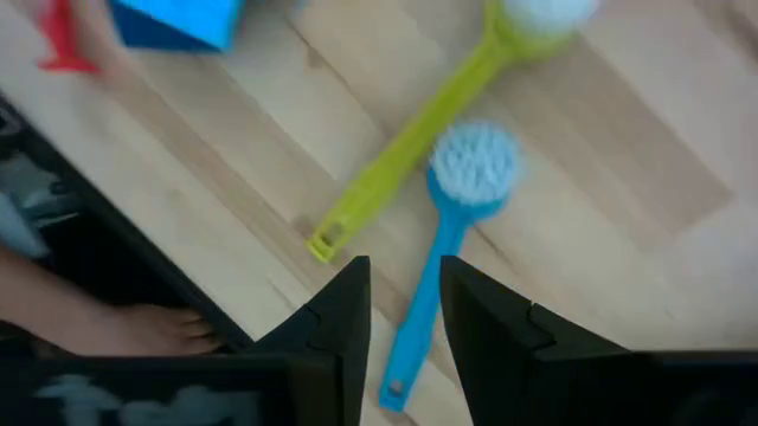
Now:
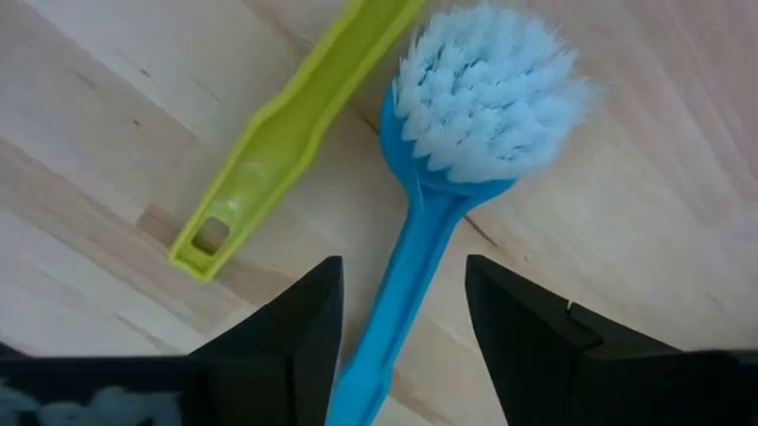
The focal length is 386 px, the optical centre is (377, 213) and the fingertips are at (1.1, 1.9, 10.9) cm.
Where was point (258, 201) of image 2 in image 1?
[360, 215]
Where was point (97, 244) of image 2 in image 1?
[269, 235]
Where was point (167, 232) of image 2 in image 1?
[309, 231]
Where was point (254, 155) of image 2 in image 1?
[361, 189]
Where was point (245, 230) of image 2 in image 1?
[351, 232]
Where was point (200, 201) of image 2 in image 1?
[329, 214]
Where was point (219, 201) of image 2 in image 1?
[339, 214]
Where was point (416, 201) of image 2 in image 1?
[442, 216]
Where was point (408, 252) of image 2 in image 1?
[438, 250]
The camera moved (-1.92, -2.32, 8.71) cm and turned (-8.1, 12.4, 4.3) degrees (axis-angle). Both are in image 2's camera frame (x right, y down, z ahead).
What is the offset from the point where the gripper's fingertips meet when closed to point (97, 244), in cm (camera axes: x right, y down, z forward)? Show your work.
Match in image 1: (269, 235)
Lens distortion: small
Without the rotation = (269, 235) rotated by (8.1, -12.4, -4.3) degrees = (171, 192)
Shift in x = 171 - 97 = 74 px
Pixels from centre = 171 - 377 = -206 px
Depth = (focal length · move right - pixels from centre · move ahead) / shift = (386 · (-1.92) - (-206) · 8.71) / 74 = (-741.12 - (-1794.26)) / 74 = 1053.14 / 74 = 14.2 cm
Right of the camera = (x - centre x) · depth / focal length = (97 - 377) · 14.2 / 386 = -10.3 cm
Down from the camera = (y - centre y) · depth / focal length = (244 - 213) · 14.2 / 386 = 1.1 cm
Offset = (right, down, depth) - fingertips = (-10.3, 1.1, 14.2) - (1.1, 1.9, 10.9) = (-11.4, -0.8, 3.3) cm
Between the fingers? no
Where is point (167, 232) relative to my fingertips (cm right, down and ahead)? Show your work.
Match in image 1: (309, 231)
Lens distortion: small
Without the rotation = (309, 231) rotated by (8.1, -12.4, -4.3) degrees = (217, 184)
Shift in x = 217 - 167 = 50 px
Pixels from centre = 217 - 377 = -160 px
Depth = (focal length · move right - pixels from centre · move ahead) / shift = (386 · (-1.92) - (-160) · 8.71) / 50 = (-741.12 - (-1393.6)) / 50 = 652.48 / 50 = 13.0 cm
Right of the camera = (x - centre x) · depth / focal length = (167 - 377) · 13.0 / 386 = -7.1 cm
Down from the camera = (y - centre y) · depth / focal length = (232 - 213) · 13.0 / 386 = 0.6 cm
Offset = (right, down, depth) - fingertips = (-7.1, 0.6, 13.0) - (1.1, 1.9, 10.9) = (-8.2, -1.3, 2.1) cm
Between the fingers? no
